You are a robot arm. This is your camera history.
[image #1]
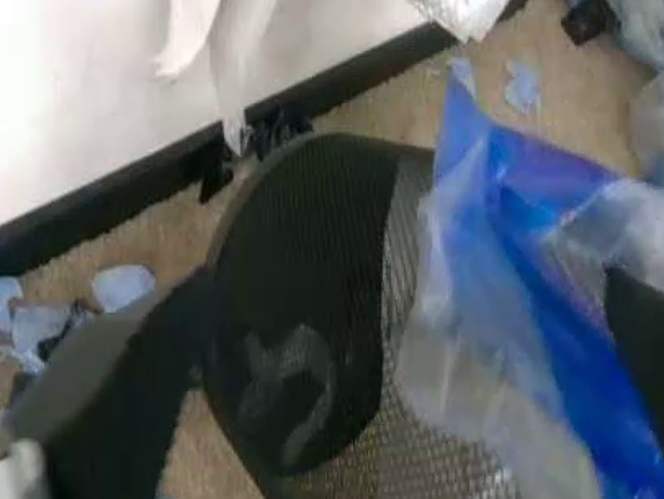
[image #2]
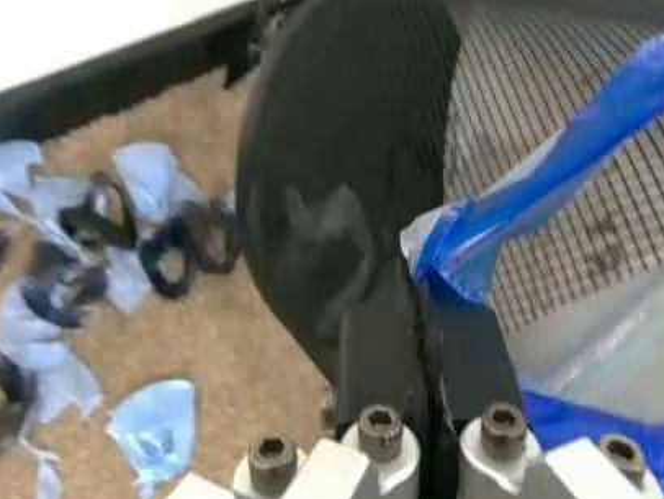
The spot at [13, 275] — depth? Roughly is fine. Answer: 40 cm.
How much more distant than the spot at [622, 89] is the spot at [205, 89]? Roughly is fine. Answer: 38 cm behind.
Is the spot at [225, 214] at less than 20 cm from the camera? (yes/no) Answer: no
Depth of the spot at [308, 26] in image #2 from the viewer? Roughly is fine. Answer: Estimated at 31 cm.
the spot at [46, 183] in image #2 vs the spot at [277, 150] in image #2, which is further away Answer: It's the spot at [46, 183] in image #2.
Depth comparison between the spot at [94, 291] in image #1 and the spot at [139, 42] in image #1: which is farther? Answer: The more distant is the spot at [94, 291] in image #1.
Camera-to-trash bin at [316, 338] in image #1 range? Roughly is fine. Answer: Around 38 cm.
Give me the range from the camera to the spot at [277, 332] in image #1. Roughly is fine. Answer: Roughly 37 cm from the viewpoint.
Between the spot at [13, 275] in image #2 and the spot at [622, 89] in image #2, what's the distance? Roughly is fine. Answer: My estimate is 41 cm.
